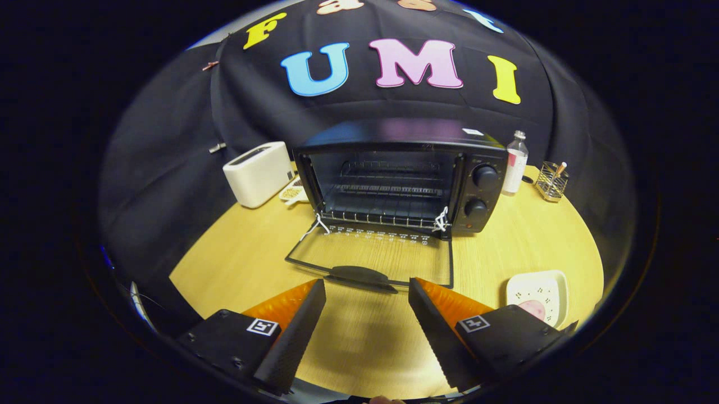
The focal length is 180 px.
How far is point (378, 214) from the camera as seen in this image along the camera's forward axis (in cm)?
32.8

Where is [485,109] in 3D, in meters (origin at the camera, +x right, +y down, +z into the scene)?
(0.508, -0.485, 0.533)

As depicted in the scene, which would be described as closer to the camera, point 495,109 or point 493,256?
point 493,256

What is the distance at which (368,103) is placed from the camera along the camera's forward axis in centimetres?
62.8

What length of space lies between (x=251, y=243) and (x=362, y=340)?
34.5 cm

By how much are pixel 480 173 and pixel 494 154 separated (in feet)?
0.124

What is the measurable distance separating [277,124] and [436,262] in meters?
0.882

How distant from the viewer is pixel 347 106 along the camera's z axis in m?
0.648

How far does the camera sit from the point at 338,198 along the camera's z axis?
38.6 centimetres

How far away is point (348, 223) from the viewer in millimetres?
378

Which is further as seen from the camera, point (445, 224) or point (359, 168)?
point (359, 168)

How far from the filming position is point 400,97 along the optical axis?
59.1cm

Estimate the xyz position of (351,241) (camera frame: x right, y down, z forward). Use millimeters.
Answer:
(-24, 69, 338)

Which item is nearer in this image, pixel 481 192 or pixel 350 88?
pixel 481 192

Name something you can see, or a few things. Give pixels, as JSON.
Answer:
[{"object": "white plate", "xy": [553, 289]}, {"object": "black toaster oven", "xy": [401, 179]}]

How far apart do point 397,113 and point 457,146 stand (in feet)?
1.828

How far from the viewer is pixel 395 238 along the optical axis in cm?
32.8

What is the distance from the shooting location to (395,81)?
1.786 feet
